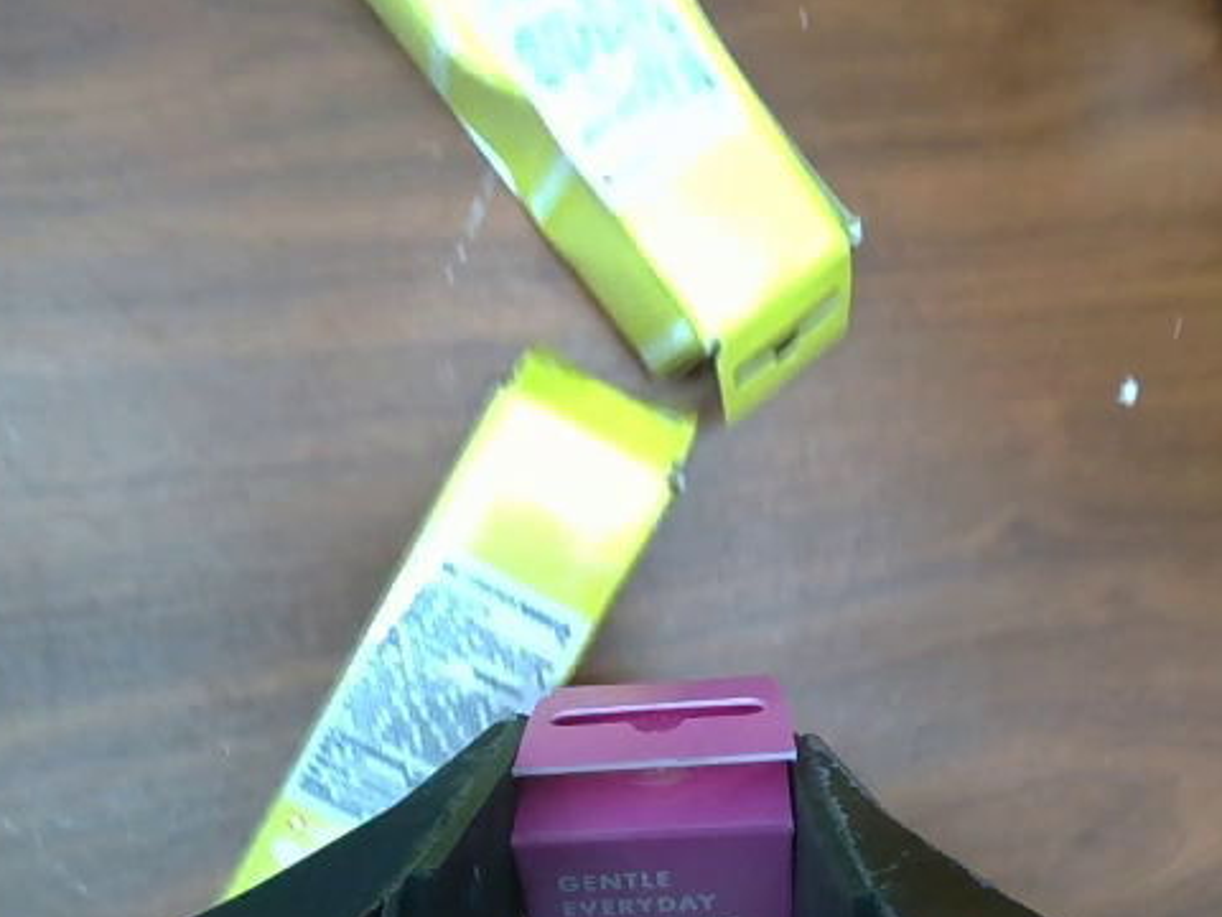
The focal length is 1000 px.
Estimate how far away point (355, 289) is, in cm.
20.1
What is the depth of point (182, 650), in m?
0.201
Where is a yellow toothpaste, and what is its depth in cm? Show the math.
Location: (591, 85)
Edges: (528, 208), (729, 56)
Apparent span = √((729 − 528)² + (208 − 56)²) = 252 px
Actual span ≈ 4.9 cm
Distance from the camera = focal length × actual span ÷ apparent span = 1000 × 4.9 ÷ 252 = 19.4 cm
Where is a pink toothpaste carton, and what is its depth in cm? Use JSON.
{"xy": [655, 813], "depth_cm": 12.5}
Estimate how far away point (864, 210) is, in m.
0.225
